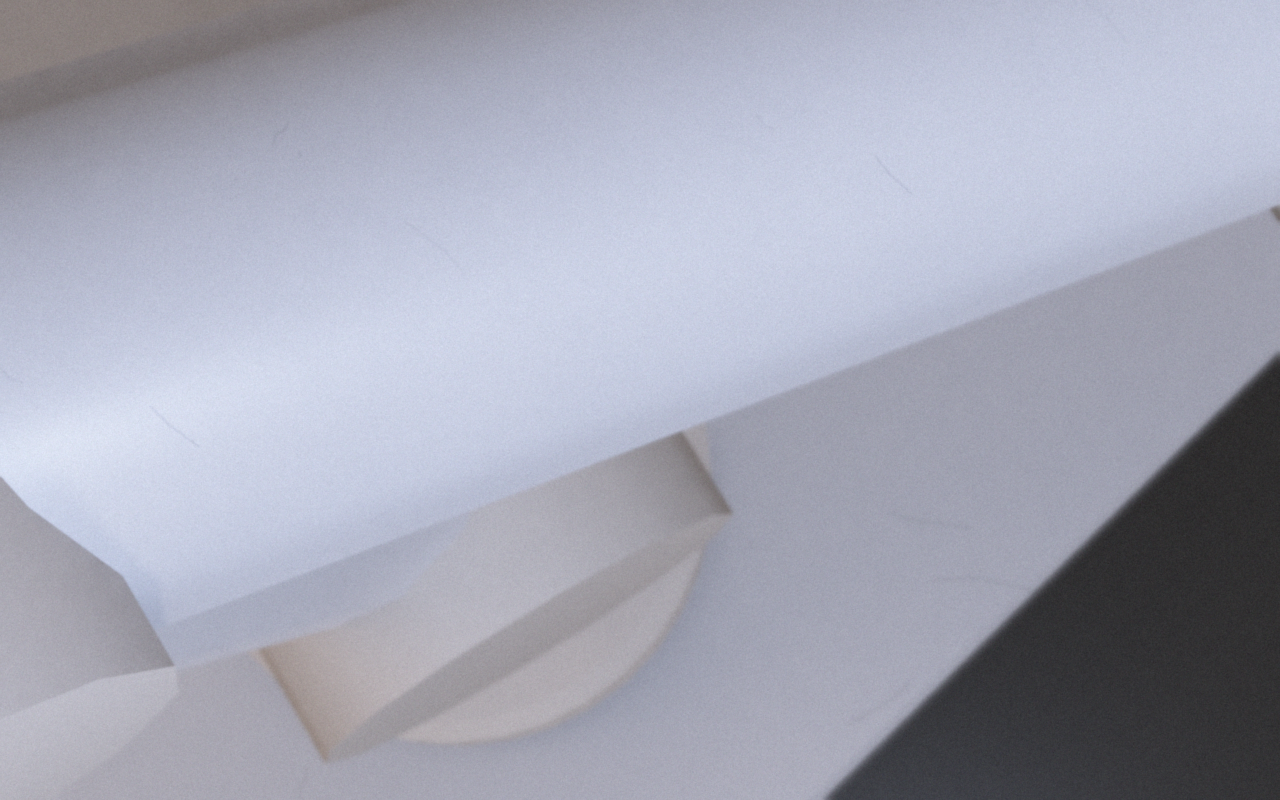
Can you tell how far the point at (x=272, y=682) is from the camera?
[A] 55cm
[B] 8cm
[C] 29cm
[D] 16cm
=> [A] 55cm
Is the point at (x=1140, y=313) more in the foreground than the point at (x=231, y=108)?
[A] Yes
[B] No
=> [B] No
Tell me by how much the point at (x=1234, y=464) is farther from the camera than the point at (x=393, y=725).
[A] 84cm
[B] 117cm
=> [A] 84cm
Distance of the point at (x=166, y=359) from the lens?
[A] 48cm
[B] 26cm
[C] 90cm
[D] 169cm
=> [B] 26cm
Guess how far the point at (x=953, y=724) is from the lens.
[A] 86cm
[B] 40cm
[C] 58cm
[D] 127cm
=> [D] 127cm
